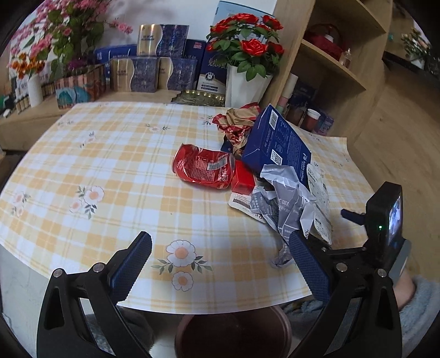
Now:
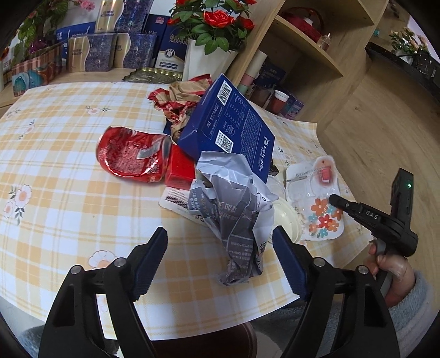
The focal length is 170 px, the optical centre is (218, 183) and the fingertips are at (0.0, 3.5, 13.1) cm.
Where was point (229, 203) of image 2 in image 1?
[285, 200]
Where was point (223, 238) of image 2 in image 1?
[279, 227]
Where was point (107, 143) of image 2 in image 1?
[184, 157]
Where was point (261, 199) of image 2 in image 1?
[304, 200]
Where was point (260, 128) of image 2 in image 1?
[300, 147]
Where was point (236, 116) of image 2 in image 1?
[282, 138]
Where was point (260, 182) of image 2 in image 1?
[303, 188]
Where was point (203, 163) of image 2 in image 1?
[264, 173]
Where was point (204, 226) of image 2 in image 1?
[262, 222]
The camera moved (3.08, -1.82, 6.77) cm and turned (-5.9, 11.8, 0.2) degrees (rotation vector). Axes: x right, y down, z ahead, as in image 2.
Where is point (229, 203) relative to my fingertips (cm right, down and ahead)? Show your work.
Match in image 1: (285, 200)
Lens distortion: small
With the camera's turn undone = (285, 200) rotated by (5.9, -11.8, -0.2) degrees = (247, 182)
Parallax in y = 182 - 203 = -21 px
Pixels from centre = 182 - 183 = -1 px
Depth = (focal length * move down - pixels from centre * move ahead) / parallax = (170 * (-1.82) - (-1) * 6.77) / (-21) = (-309.4 - (-6.77)) / (-21) = -302.63 / (-21) = 14.4 cm
Right of the camera = (x - centre x) * depth / focal length = (229 - 218) * 14.4 / 170 = 0.9 cm
Down from the camera = (y - centre y) * depth / focal length = (203 - 183) * 14.4 / 170 = 1.7 cm
From the fingertips = (right, down, depth) - fingertips = (0.9, 1.7, 14.4) - (0.0, 3.5, 13.1) = (0.9, -1.8, 1.3) cm
Between the fingers? no
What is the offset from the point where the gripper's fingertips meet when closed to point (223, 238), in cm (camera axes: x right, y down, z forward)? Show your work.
Match in image 1: (279, 227)
Lens distortion: small
With the camera's turn undone = (279, 227) rotated by (5.9, -11.8, -0.2) degrees = (241, 207)
Parallax in y = 207 - 238 = -31 px
Pixels from centre = 207 - 183 = 24 px
Depth = (focal length * move down - pixels from centre * move ahead) / parallax = (170 * (-1.82) - 24 * 6.77) / (-31) = (-309.4 - 162.48) / (-31) = -471.88 / (-31) = 15.2 cm
Right of the camera ≈ 0.4 cm
Down from the camera ≈ 5.2 cm
From the fingertips = (right, down, depth) - fingertips = (0.4, 5.2, 15.2) - (0.0, 3.5, 13.1) = (0.4, 1.7, 2.1) cm
Between the fingers? no
